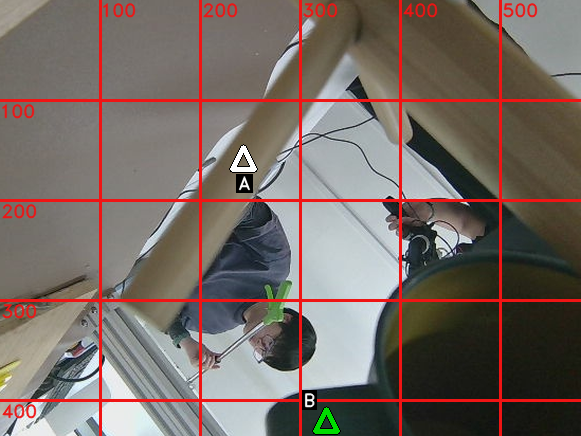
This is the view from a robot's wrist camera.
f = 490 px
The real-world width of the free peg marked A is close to 0.010 m.
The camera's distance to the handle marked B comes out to 0.113 m.
